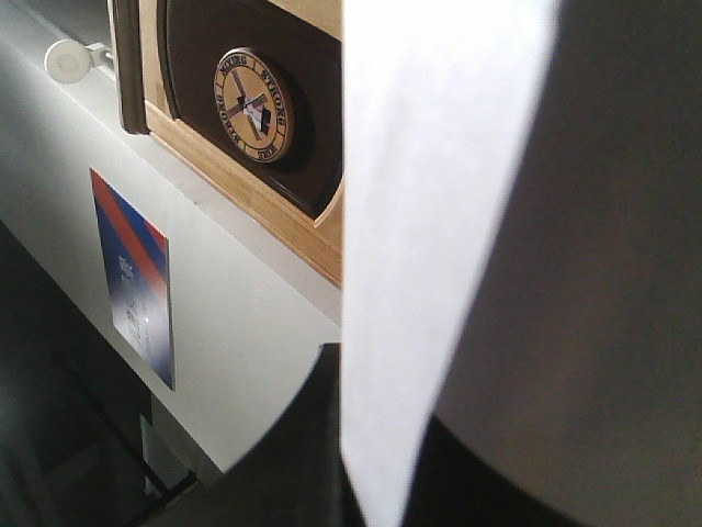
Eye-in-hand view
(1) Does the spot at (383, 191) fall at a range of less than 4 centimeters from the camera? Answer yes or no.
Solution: No.
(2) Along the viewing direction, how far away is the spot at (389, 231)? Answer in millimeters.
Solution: The camera is 61 millimeters from the spot at (389, 231).
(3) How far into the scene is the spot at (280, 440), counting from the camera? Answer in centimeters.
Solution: It's roughly 7.9 centimeters from the lens.
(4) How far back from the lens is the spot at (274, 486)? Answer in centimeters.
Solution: About 6.7 centimeters from the camera.
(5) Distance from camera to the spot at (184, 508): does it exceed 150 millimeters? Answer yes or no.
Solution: No.
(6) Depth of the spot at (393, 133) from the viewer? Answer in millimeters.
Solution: Its depth is about 62 millimeters.
